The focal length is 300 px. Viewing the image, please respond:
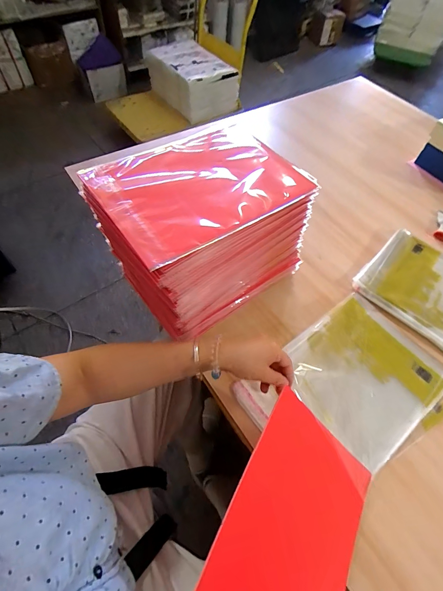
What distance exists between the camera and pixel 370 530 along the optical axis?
42.6cm

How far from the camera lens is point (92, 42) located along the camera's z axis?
82.74 inches

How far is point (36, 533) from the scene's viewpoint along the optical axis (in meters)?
0.254

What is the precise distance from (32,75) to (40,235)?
121.1 cm

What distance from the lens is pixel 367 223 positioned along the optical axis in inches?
30.42

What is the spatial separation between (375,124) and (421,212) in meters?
0.393

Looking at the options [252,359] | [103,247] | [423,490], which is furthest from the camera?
[103,247]

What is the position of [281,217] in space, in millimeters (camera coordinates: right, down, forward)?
(94, -123, 476)

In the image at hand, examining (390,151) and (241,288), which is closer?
(241,288)

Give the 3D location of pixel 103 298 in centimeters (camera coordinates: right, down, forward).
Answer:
(-58.8, 1.7, 150.6)

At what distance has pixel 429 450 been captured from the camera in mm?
489

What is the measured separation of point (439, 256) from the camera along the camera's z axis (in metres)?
0.710

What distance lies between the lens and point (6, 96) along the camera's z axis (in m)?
2.087

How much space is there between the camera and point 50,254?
197.8 centimetres

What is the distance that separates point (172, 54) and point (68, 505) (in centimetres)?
231.5

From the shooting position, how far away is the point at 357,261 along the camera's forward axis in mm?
695

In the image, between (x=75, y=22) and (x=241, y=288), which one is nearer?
(x=241, y=288)

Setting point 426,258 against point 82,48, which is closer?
point 426,258

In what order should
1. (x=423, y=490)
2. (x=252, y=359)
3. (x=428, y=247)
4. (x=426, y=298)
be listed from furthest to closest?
(x=428, y=247) > (x=426, y=298) > (x=423, y=490) > (x=252, y=359)

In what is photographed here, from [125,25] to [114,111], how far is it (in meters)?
0.545

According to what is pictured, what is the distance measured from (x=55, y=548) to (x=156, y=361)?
20.1 centimetres

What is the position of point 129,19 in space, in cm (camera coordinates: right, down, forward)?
(-63.0, -189.0, 207.3)

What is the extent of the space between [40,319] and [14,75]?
72.48 inches
